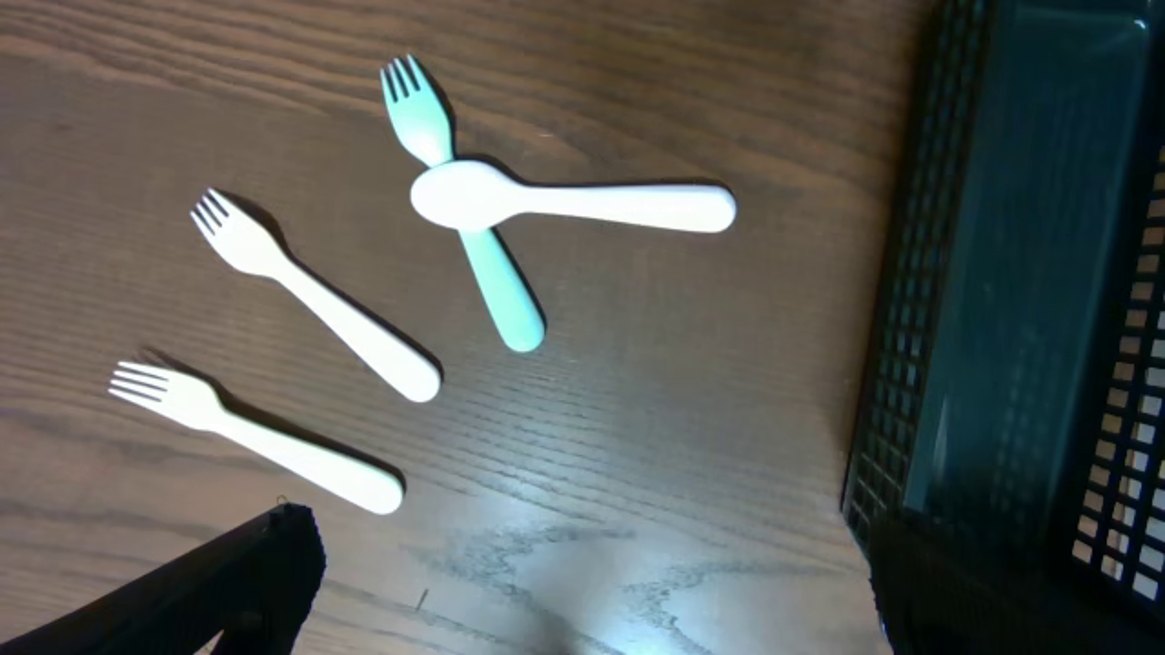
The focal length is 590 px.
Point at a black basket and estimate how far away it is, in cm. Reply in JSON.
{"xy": [1009, 435], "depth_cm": 28.6}
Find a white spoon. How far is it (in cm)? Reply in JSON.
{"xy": [466, 197], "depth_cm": 29.2}
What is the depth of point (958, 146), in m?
0.24
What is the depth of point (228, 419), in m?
0.31
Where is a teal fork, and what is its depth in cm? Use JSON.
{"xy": [419, 117], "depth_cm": 28.9}
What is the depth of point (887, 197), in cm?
28.7
